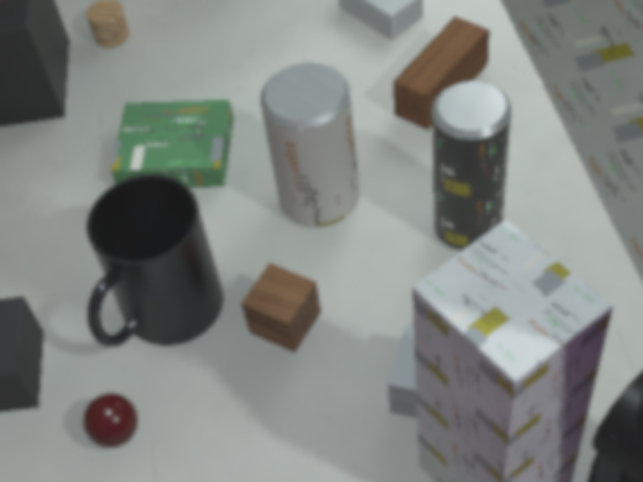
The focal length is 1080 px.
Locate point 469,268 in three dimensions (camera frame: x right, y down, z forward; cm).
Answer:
(7.7, 1.4, 56.9)

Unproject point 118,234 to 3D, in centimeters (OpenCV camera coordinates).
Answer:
(-15.2, -0.5, 80.6)

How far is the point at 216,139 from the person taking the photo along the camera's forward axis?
0.91m

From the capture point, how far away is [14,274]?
34.28 inches

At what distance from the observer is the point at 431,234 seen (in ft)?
2.81

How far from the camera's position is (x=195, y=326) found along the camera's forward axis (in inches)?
31.75

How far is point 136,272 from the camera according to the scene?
738 mm

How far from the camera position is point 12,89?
0.94 m

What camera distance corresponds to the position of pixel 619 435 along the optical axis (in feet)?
2.03

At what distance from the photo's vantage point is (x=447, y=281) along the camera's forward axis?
565 millimetres

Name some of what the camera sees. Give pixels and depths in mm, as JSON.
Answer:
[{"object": "block", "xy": [440, 69], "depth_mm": 905}]
